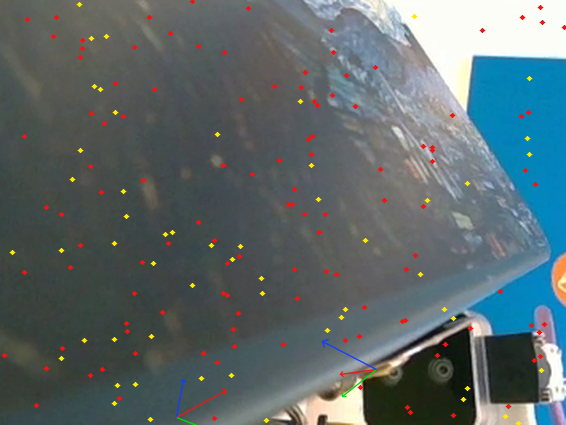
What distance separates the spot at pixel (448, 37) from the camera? around 701 mm
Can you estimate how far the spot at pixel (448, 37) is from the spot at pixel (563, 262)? around 272 mm
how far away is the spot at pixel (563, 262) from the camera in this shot around 647 mm
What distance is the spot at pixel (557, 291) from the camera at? around 645 mm
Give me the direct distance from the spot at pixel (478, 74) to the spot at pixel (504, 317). around 262 mm
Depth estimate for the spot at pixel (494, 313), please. around 660 mm
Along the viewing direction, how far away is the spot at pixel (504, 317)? around 657 mm
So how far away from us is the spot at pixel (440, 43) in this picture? around 702 mm
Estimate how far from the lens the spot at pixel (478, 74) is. around 688 mm
